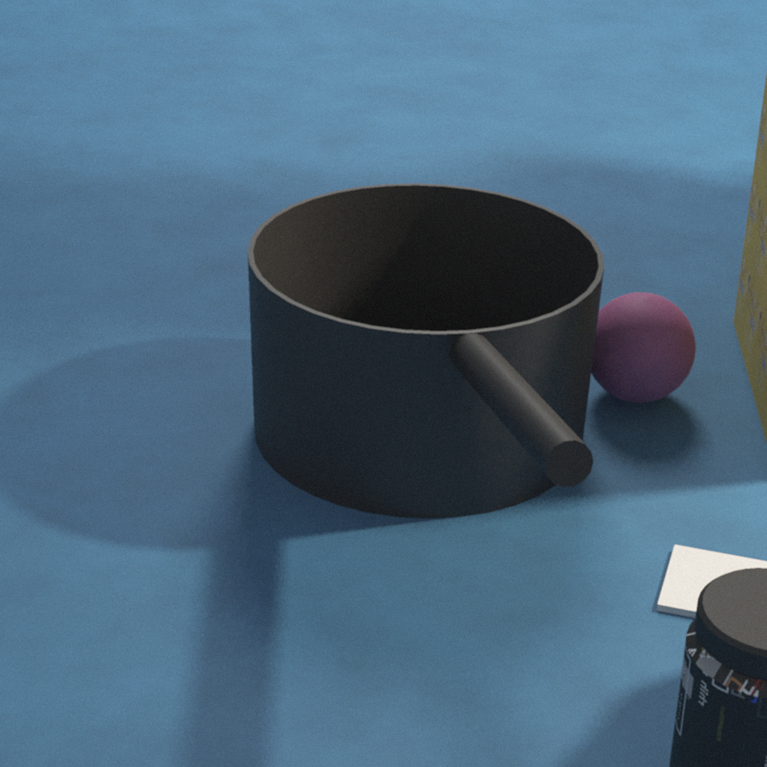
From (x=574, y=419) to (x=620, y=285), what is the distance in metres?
0.260

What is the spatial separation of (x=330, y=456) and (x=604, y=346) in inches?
7.69

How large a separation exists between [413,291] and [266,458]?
16.6 cm

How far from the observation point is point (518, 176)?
1447 millimetres

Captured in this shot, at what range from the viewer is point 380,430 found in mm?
991

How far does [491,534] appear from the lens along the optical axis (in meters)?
1.003

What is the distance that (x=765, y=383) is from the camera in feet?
3.640

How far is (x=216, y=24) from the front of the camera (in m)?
1.757

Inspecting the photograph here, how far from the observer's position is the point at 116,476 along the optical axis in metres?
1.045

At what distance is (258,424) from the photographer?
1.065 metres

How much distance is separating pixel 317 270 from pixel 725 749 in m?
0.466

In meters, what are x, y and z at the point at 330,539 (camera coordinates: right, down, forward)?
(-0.029, 0.084, 0.995)

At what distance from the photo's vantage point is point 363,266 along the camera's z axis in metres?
1.148

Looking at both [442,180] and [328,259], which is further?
[442,180]

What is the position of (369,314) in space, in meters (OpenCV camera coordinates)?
(-0.009, -0.043, 1.164)

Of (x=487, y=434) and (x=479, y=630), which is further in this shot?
(x=487, y=434)

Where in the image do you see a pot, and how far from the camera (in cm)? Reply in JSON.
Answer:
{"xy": [414, 387], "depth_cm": 97.4}

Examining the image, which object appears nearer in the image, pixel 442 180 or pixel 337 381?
pixel 337 381
